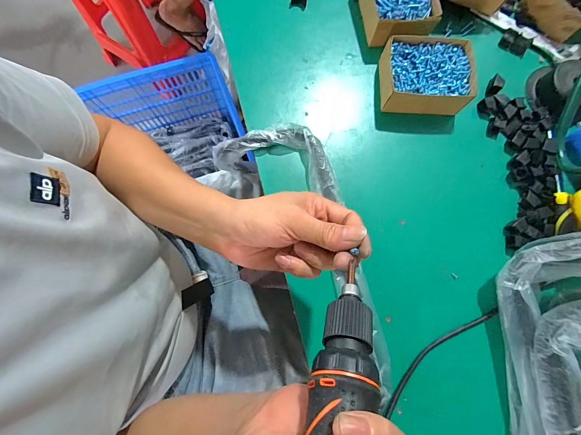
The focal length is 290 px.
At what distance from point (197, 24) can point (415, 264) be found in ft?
3.847

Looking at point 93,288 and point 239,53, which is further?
point 239,53

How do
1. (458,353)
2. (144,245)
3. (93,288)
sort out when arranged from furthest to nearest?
(458,353), (144,245), (93,288)

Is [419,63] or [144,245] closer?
[144,245]

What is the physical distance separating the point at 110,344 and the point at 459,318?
0.427 metres

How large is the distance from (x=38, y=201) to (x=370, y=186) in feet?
1.278

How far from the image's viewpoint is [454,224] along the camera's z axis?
43.9 centimetres

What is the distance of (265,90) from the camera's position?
477mm

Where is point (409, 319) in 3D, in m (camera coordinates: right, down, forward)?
(0.168, 0.145, 0.411)

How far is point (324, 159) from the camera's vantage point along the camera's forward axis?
0.427m

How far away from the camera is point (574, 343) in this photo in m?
0.332

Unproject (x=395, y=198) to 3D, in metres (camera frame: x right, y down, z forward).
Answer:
(0.161, -0.029, 0.446)

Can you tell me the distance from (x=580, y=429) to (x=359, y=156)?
418 millimetres

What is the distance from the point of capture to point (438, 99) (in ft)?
1.414

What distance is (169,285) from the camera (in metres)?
0.369

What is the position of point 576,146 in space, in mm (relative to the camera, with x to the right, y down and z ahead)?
(446, -111, 453)

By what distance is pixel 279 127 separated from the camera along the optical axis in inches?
17.26

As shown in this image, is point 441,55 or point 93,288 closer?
point 93,288

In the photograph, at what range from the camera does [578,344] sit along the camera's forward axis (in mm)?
331

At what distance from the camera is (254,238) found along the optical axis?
0.258 m

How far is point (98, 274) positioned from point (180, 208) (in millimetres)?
91

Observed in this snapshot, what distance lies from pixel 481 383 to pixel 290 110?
50.1 centimetres

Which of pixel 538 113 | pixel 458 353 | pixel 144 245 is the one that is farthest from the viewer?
pixel 538 113
